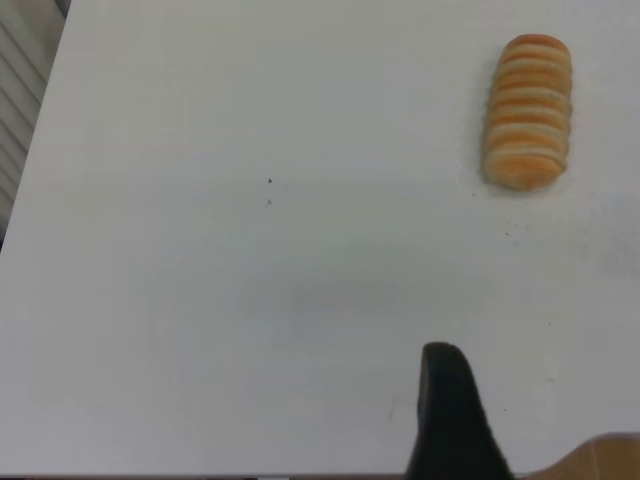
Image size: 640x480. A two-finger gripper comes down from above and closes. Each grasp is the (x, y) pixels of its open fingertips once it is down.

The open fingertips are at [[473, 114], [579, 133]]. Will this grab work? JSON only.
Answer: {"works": true}

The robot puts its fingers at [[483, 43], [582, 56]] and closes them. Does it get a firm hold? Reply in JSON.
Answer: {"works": false, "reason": "off_balance"}

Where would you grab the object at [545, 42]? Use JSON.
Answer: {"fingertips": [[474, 111], [579, 124]]}

